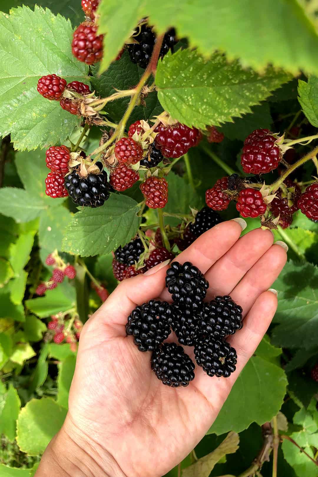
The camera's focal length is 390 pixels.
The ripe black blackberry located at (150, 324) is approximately 2.1 centimetres in width.
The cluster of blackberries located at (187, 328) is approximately 5.4 centimetres in width.
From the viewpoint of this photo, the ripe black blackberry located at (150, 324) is 18.3 centimetres away.
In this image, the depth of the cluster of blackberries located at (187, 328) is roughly 18.4 centimetres.
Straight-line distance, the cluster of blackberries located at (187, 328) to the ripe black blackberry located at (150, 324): 1.8 centimetres.
